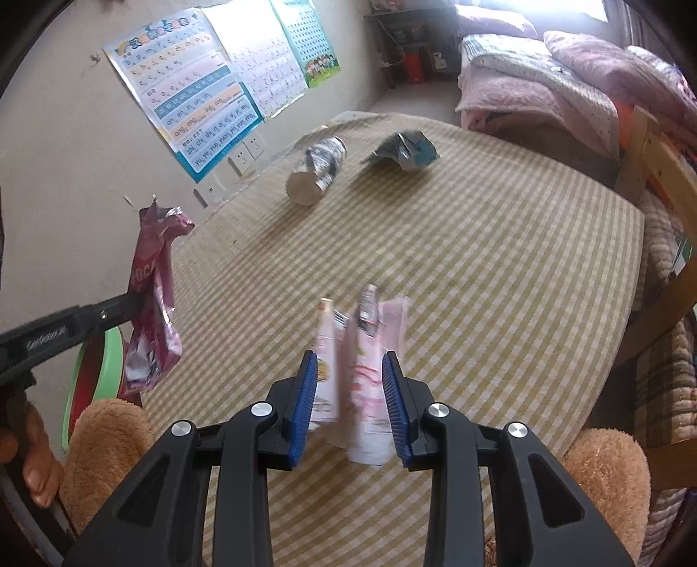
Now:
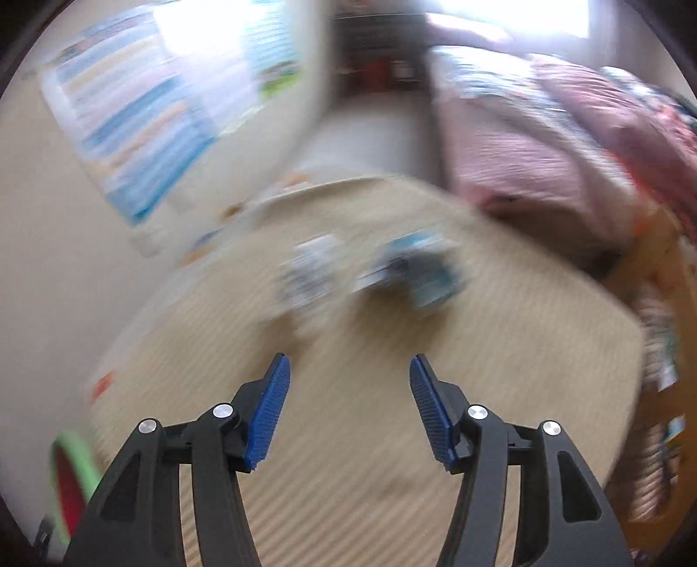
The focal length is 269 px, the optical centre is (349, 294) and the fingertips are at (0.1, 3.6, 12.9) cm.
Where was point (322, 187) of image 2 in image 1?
[342, 124]
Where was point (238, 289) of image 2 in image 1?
[272, 185]
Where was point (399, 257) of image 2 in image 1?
[391, 143]
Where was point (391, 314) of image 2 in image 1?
[386, 179]
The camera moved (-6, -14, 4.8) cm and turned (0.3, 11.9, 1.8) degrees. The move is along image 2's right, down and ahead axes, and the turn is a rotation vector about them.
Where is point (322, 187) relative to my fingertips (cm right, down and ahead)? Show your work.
Same point in image 1: (342, 124)
Lens distortion: too large to triangulate
Depth by eye: about 31.4 cm
Right of the camera: about -3.3 cm
Down from the camera: about -13.2 cm
From the fingertips = (right, down, depth) - fingertips = (-3.3, -13.2, 31.4) - (0.1, 3.6, 12.9) = (-3.4, -16.8, 18.5) cm
Would the fingertips close on that exact spot? no
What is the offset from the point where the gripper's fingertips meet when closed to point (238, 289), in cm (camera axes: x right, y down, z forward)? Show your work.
Same point in image 1: (272, 185)
Lens distortion: too large to triangulate
Depth by eye: about 26.3 cm
Right of the camera: about -11.6 cm
Down from the camera: about -0.4 cm
From the fingertips = (right, down, depth) - fingertips = (-11.6, -0.4, 26.3) - (0.1, 3.6, 12.9) = (-11.7, -4.0, 13.4) cm
Would the fingertips close on that exact spot? no
